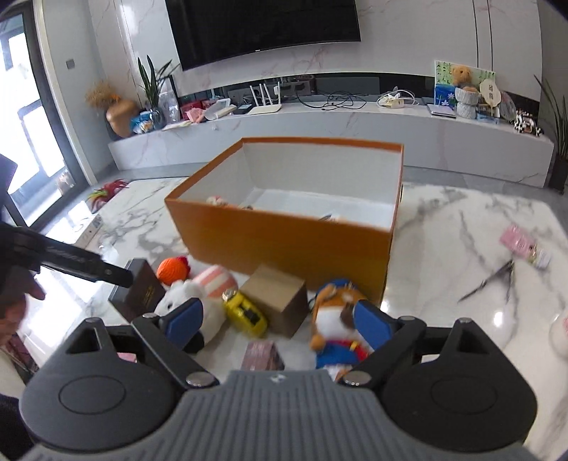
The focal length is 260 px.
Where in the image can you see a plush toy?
(217,200)

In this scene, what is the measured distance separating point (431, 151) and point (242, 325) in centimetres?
138.9

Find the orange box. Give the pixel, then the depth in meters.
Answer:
(284,241), 0.286 meters

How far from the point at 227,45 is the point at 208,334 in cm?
168.4

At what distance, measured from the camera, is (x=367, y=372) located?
6.0cm

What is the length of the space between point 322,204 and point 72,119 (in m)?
2.606

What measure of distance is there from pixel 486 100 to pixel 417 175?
64.4 centimetres

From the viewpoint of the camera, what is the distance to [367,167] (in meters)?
0.406

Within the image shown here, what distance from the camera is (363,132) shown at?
1.302 m

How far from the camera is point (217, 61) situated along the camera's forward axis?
1.494 metres

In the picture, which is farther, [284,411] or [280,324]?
[280,324]

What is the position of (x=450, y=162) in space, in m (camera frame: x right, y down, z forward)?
(0.933, -0.421, 1.202)

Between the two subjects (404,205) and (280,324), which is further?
(404,205)

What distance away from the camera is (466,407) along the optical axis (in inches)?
1.53

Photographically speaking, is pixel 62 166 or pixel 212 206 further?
pixel 62 166

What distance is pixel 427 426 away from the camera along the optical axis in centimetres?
3.7

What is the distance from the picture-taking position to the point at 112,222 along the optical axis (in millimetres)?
572

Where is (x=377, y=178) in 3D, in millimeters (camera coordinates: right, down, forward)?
(160, -101, 412)

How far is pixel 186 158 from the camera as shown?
1846 mm
